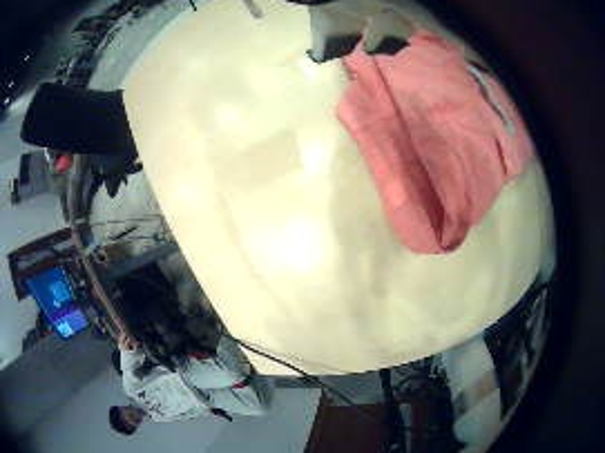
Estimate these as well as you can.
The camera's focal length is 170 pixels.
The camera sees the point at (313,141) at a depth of 0.174 m.
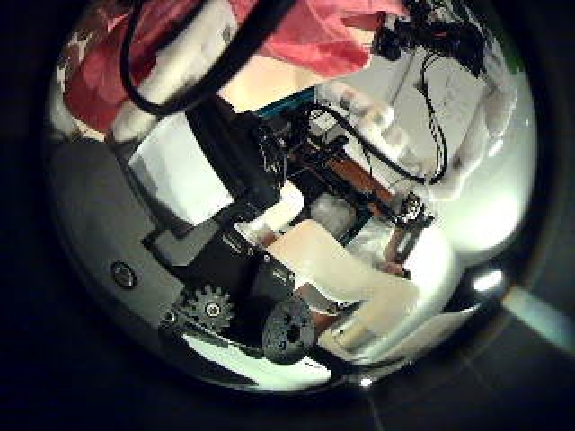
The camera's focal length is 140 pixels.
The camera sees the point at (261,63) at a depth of 0.295 m.
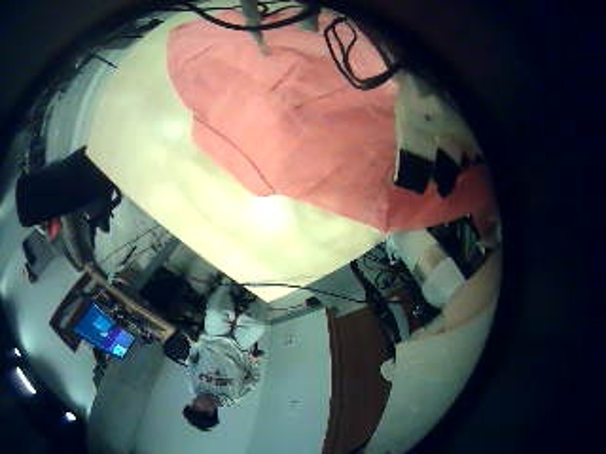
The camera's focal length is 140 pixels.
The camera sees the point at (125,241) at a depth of 1.525 m.
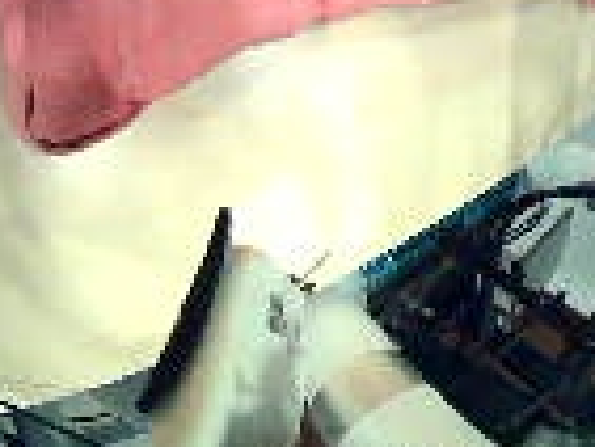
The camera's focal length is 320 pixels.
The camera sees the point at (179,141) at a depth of 0.183 m.
